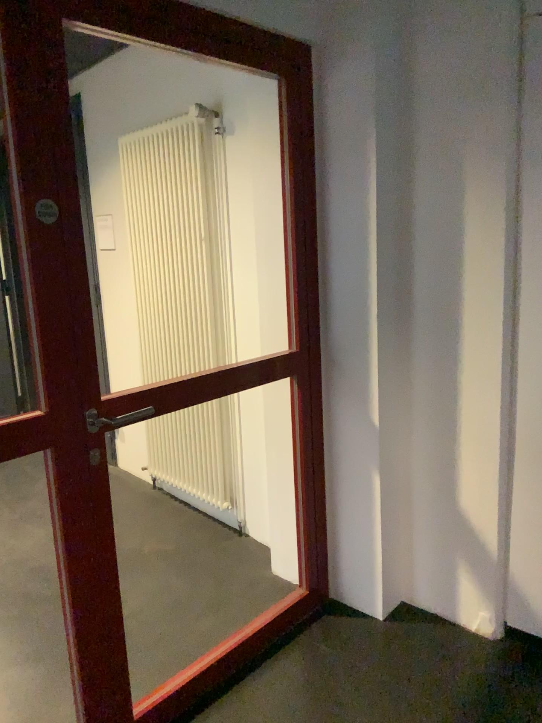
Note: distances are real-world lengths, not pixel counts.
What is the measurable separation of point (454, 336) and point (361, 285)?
378mm

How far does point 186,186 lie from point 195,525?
1790 millimetres

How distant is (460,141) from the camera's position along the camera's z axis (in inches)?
79.4

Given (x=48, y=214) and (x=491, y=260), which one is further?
(x=491, y=260)

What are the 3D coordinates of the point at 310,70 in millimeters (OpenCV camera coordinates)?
(148, -1025, 2172)

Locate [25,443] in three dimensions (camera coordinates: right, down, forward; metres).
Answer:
(-0.60, 0.22, 1.47)

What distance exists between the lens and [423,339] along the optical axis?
2.24 meters

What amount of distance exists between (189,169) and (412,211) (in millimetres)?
1179

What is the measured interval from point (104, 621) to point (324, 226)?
4.96 feet

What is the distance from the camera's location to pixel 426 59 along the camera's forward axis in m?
2.05

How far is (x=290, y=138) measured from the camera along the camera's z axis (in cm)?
217

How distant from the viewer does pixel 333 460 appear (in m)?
2.36

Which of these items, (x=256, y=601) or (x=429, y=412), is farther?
(x=256, y=601)

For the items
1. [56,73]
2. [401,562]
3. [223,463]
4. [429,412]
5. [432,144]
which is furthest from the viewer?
[223,463]

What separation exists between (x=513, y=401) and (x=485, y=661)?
927mm

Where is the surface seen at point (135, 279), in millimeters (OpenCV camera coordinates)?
(-778, -428, 3473)

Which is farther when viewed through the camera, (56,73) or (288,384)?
(288,384)

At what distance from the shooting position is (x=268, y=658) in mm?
2188

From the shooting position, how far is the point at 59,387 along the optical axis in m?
1.54

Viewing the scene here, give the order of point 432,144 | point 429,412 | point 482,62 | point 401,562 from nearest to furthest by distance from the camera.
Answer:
1. point 482,62
2. point 432,144
3. point 429,412
4. point 401,562

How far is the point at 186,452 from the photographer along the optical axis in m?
3.30

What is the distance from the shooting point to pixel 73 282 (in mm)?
1521

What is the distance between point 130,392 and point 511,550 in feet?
4.82
